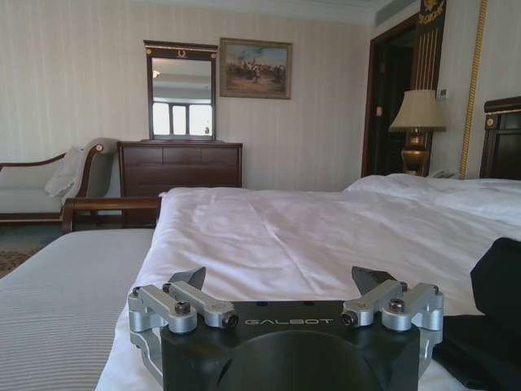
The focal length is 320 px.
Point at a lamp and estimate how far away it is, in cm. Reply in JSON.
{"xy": [418, 118], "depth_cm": 249.4}
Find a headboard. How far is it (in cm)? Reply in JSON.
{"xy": [501, 147], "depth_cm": 211.9}
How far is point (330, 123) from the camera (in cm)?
381.2
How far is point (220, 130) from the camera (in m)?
3.559
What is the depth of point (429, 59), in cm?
278.0
